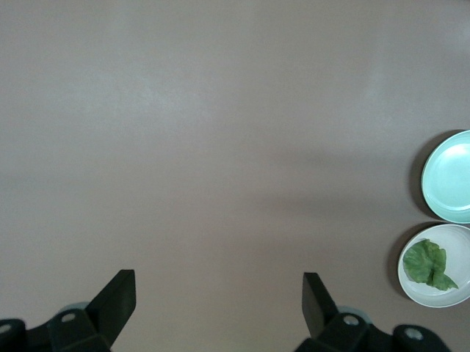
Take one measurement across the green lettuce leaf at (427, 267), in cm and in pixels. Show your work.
True span ≈ 10.7 cm
Edge pixels: (419, 242), (434, 286)
Span in pixels = √((434 − 419)² + (286 − 242)²) = 46 px
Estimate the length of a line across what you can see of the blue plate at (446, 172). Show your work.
True span ≈ 16.9 cm
Edge pixels: (445, 141), (445, 219)
Span in pixels = 219 − 141 = 78 px
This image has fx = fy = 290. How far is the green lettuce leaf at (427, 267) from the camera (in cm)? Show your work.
Depth = focal length × true span / span in pixels = 290 × 10.7 / 46 = 67.5 cm
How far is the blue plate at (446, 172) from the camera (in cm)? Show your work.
Depth = focal length × true span / span in pixels = 290 × 16.9 / 78 = 62.8 cm
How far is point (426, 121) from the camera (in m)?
0.59
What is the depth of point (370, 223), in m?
0.63
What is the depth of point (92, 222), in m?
0.62
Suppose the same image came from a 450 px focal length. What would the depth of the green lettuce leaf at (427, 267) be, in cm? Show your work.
Depth = focal length × true span / span in pixels = 450 × 10.7 / 46 = 104.7 cm
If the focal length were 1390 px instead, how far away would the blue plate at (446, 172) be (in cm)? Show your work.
Depth = focal length × true span / span in pixels = 1390 × 16.9 / 78 = 301.2 cm
